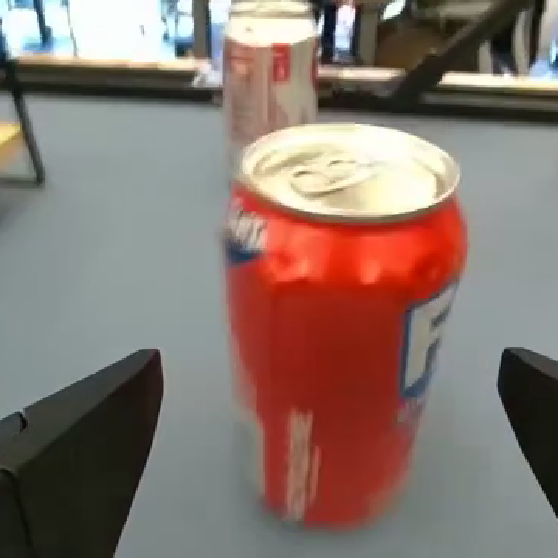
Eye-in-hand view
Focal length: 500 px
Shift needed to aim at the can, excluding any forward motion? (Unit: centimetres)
0.3 centimetres right; 1.1 centimetres up.
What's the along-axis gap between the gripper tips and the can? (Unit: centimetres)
0.9 centimetres.
